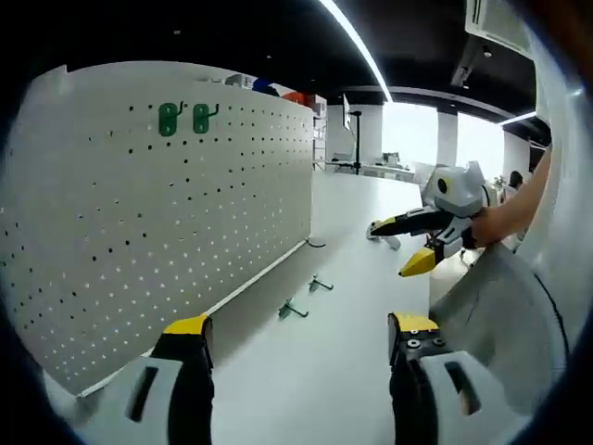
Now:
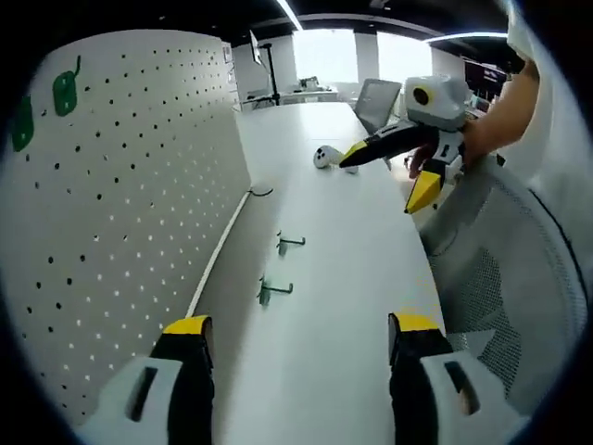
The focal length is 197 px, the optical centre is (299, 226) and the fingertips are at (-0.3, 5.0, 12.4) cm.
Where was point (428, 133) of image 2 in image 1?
[444, 218]
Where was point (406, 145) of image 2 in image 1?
[428, 226]
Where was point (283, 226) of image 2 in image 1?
[321, 272]
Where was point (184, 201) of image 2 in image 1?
[247, 230]
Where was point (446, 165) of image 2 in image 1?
[444, 245]
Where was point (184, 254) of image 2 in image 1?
[230, 267]
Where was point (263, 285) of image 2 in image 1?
[287, 304]
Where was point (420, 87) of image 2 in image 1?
[442, 178]
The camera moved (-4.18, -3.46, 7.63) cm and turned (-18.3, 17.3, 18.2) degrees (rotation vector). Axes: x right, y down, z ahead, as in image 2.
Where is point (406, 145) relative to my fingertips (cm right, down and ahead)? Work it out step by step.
Same point in image 1: (428, 226)
Lens distortion: too large to triangulate
Depth ≈ 22.1 cm
Right of the camera ≈ 14.6 cm
Down from the camera ≈ -11.0 cm
From the fingertips = (right, down, depth) − fingertips = (14.6, -11.0, 22.1) − (-0.3, 5.0, 12.4) = (14.9, -16.0, 9.7) cm
Would closing now pinch that exact spot? no
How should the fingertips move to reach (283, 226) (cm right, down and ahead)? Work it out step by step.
Same point in image 1: (321, 272)
Lens distortion: too large to triangulate
Depth ≈ 35.6 cm
Right of the camera = (x − centre x) × depth / focal length = (283 − 299) × 35.6 / 197 = -2.9 cm
Down from the camera = (y − centre y) × depth / focal length = (226 − 226) × 35.6 / 197 = 0.0 cm
From the fingertips = (right, down, depth) − fingertips = (-2.9, 0.0, 35.6) − (-0.3, 5.0, 12.4) = (-2.6, -5.0, 23.2) cm
Would closing now pinch that exact spot? no
